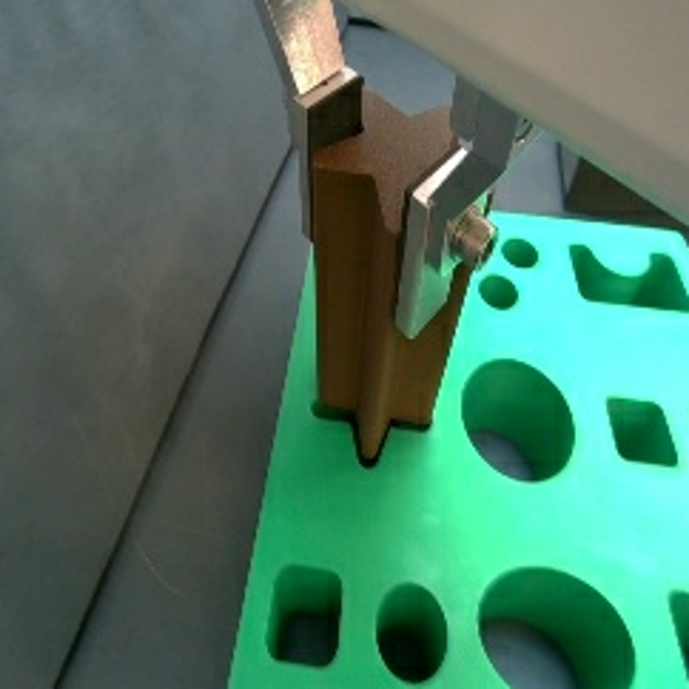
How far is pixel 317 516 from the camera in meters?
0.183

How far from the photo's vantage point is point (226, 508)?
0.783 ft

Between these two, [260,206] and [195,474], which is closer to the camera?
[195,474]

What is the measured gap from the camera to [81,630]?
0.684ft

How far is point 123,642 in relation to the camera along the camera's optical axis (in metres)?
0.206

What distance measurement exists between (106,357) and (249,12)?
28.6 cm

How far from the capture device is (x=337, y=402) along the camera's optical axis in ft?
0.630

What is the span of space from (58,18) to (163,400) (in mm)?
180

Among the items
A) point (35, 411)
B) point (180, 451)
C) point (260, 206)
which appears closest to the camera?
point (35, 411)

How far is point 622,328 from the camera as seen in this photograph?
23.5cm

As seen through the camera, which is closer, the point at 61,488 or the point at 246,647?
the point at 246,647

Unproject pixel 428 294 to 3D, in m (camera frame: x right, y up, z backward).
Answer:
(0.024, 0.010, -0.126)

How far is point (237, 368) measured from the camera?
0.938 ft

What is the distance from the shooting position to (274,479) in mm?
192

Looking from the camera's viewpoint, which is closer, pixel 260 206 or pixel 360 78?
pixel 360 78

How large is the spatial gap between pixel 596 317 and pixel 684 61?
205mm

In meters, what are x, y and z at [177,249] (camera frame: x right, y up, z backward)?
(-0.109, 0.047, -0.292)

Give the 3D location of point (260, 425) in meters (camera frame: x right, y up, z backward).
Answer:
(-0.050, -0.036, -0.264)

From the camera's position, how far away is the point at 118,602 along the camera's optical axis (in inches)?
8.45

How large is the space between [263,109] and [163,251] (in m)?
0.165

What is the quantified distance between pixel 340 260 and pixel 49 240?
0.576 feet

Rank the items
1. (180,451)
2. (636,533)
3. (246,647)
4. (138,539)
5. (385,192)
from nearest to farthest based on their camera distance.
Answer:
1. (385,192)
2. (246,647)
3. (636,533)
4. (138,539)
5. (180,451)

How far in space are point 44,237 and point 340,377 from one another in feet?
0.555
